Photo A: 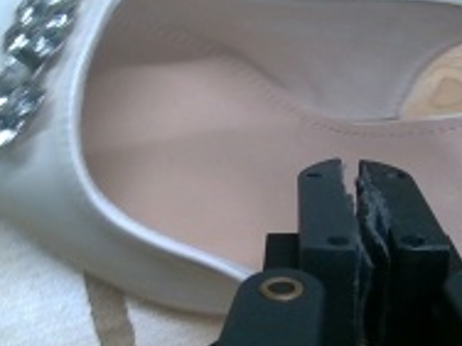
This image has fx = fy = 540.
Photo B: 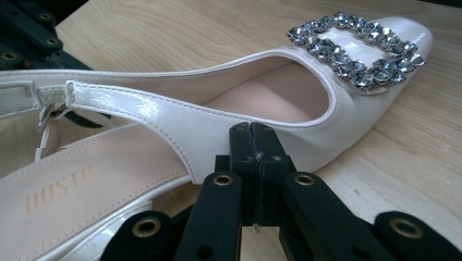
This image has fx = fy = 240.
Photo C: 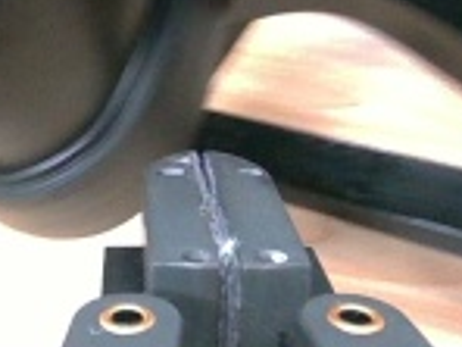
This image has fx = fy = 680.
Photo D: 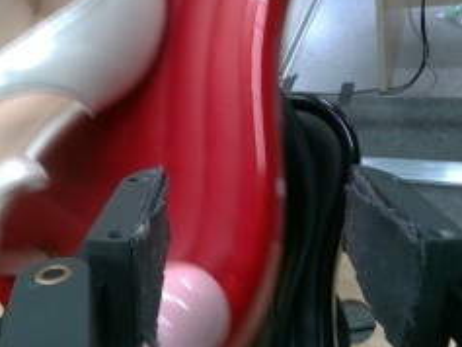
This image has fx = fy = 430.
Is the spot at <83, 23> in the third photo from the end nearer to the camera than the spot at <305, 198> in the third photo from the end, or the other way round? That would be the spot at <305, 198> in the third photo from the end.
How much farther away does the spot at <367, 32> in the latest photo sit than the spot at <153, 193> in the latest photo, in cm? 182.2 cm farther.
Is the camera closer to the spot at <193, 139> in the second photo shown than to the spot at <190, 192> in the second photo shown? yes
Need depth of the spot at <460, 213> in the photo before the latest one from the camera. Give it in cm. Roughly 24.1 cm from the viewpoint.
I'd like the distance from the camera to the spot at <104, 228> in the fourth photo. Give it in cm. I'd say 7.5 cm.
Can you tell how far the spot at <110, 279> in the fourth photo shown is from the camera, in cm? That's 7.3 cm.
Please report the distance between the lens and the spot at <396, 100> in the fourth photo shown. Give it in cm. That's 161.1 cm.
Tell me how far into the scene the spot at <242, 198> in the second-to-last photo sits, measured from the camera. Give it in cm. 10.1 cm, roughly.
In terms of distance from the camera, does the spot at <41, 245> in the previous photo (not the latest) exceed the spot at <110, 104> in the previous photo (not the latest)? yes
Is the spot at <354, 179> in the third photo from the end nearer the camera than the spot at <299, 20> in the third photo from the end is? yes
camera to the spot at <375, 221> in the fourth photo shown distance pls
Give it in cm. The spot at <375, 221> in the fourth photo shown sits about 8.9 cm away.
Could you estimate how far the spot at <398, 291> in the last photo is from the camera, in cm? Looks like 8.1 cm.
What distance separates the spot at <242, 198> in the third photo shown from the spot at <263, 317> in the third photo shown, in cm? approx 2.3 cm
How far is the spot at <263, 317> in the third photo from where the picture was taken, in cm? Maybe 8.3 cm.
